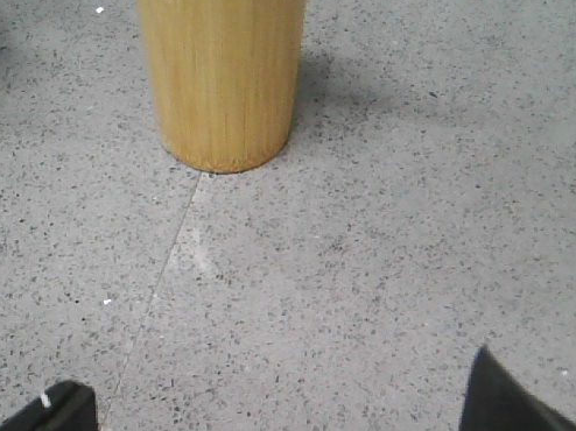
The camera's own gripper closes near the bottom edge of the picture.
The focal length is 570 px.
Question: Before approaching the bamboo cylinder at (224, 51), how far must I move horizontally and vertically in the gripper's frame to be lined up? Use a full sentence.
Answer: To line the gripper up with the bamboo cylinder at (224, 51) in its own frame, it should move 23 millimetres left and 68 millimetres up.

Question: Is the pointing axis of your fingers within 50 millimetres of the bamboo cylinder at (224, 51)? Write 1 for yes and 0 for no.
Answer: 0

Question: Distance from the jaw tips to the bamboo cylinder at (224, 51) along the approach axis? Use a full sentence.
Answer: Along the tool axis, the bamboo cylinder at (224, 51) sits beyond the tool tip by 175 millimetres.

